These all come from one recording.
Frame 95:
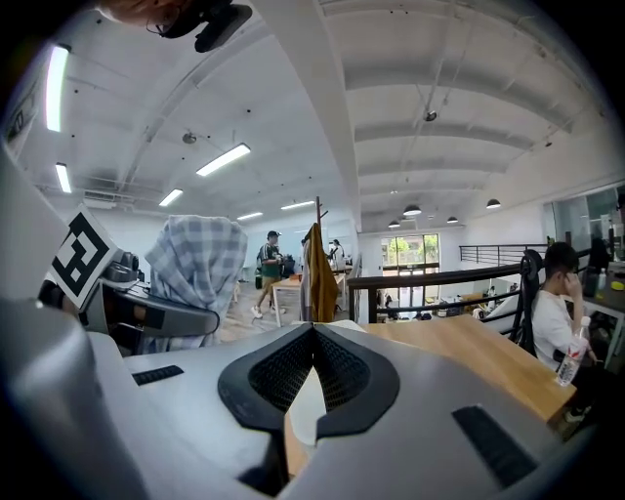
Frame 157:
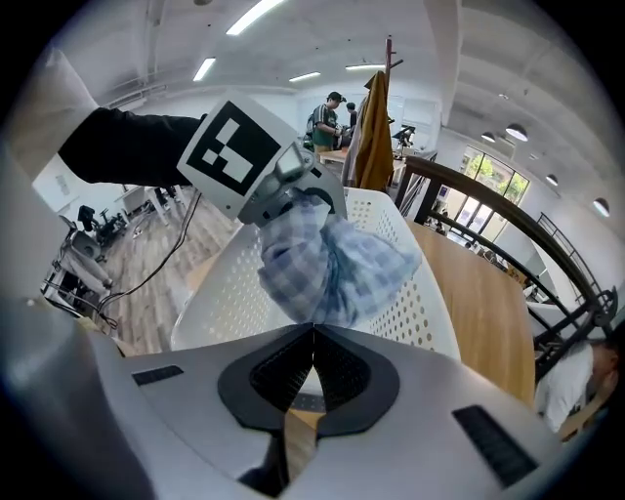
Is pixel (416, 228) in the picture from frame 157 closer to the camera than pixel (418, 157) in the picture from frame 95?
yes
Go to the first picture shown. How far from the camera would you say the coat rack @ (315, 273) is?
114 cm
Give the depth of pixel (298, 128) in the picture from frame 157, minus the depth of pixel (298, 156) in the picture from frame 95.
155 cm
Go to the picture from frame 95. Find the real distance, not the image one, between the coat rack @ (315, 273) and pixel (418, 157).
479 cm
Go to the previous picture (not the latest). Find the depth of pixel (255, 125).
220 cm
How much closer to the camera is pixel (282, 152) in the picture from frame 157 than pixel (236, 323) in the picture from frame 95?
239 cm
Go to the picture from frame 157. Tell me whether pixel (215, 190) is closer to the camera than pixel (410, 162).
yes
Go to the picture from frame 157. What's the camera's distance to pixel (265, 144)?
11 cm
